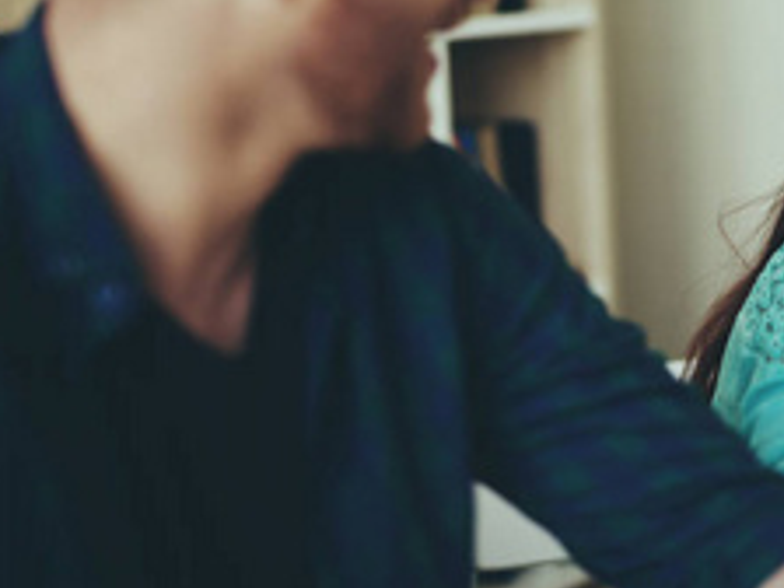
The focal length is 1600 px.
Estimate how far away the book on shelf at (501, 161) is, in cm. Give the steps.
Edge pixels: (532, 122), (532, 215)
Real size ~ 16.2 cm
Apparent size = 215 - 122 = 93 px
Depth = focal length * real size / apparent size = 1600 * 16.2 / 93 = 278.7 cm
